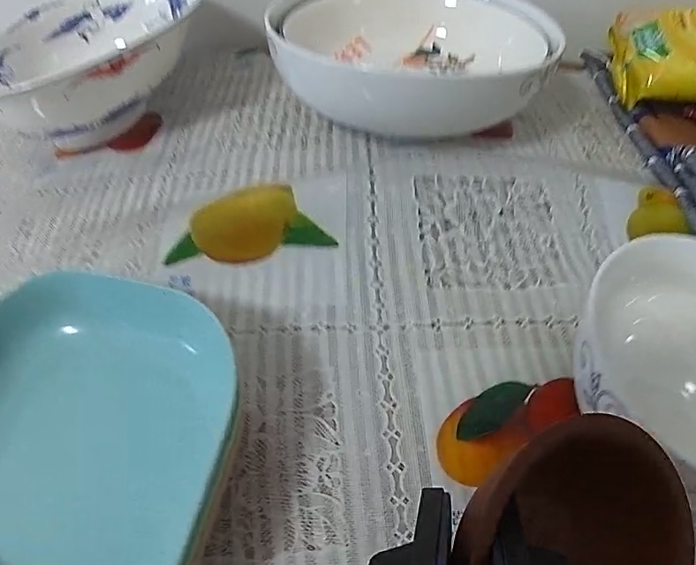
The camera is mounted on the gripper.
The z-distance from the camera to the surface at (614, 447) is 11 cm.
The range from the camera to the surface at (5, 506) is 18 cm.
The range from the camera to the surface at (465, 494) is 19 cm.
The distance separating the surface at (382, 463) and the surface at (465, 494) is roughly 3 cm.
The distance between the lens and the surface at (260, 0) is 41 cm.
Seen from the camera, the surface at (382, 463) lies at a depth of 20 cm.
